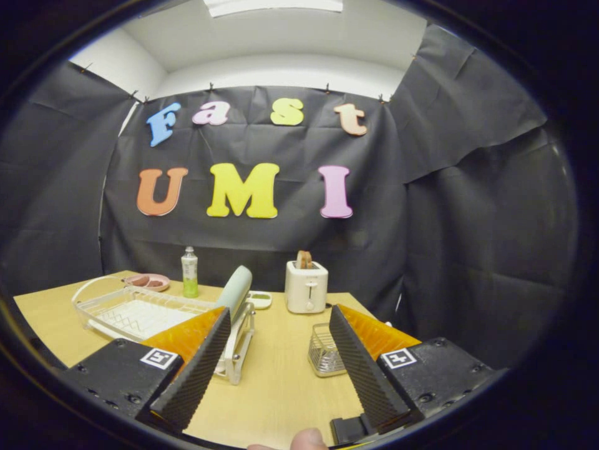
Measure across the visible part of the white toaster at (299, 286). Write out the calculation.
Physical span ~ 13.2 cm
Edge pixels: (284, 286), (326, 288)
Apparent span = sqrt((326 - 284)**2 + (288 - 286)**2) = 42 px
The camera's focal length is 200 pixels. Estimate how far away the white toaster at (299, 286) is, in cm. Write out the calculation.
Distance = focal length * physical span / apparent span = 200 * 13.2 / 42 = 62.9 cm
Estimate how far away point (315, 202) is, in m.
0.921
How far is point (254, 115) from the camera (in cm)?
91.4
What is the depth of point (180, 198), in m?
0.905
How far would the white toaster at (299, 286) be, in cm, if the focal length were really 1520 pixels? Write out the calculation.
Distance = focal length * physical span / apparent span = 1520 * 13.2 / 42 = 477.7 cm
